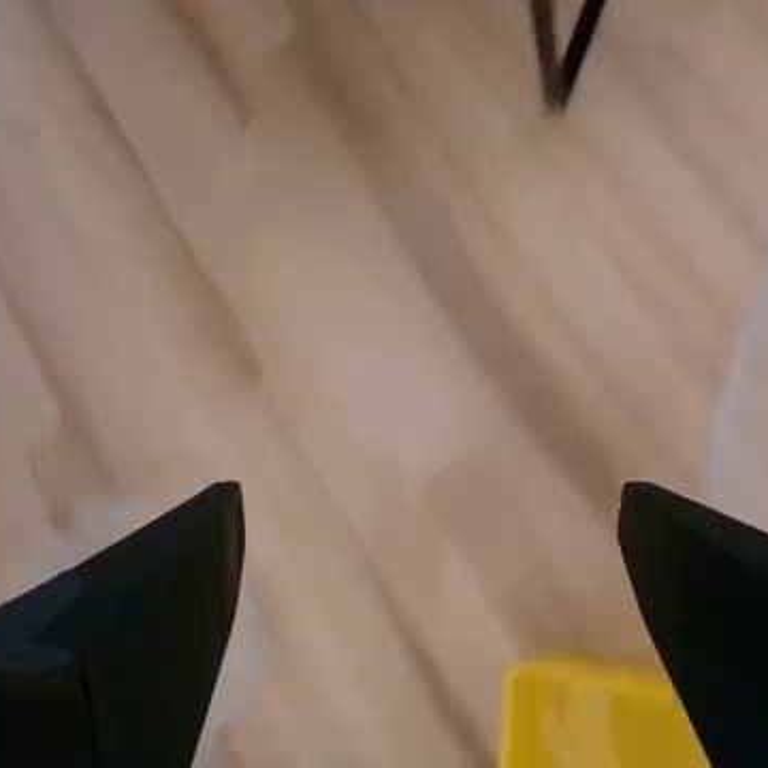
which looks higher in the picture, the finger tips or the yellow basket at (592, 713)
The finger tips
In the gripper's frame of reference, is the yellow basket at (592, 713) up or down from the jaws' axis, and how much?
Down 224 mm
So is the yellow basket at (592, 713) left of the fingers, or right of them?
Right
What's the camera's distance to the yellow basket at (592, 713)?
352 mm
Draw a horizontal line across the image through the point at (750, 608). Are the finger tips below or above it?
Above
